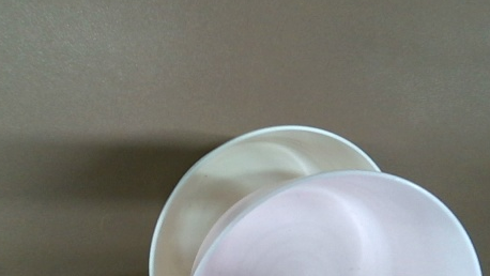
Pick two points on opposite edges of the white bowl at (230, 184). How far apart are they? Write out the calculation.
Actual span ≈ 11.7 cm
Opposite edges: (150, 253), (336, 135)
Span in the image = sqrt((336 - 150)^2 + (253 - 135)^2) = 220 px
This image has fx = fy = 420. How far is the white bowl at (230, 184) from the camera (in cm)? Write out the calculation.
Distance from the camera = focal length * actual span / span in the image = 420 * 11.7 / 220 = 22.3 cm
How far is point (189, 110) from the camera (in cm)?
21.3
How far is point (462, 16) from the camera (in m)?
0.239
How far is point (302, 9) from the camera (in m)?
0.216
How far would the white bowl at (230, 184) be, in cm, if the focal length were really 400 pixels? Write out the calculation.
Distance from the camera = focal length * actual span / span in the image = 400 * 11.7 / 220 = 21.3 cm
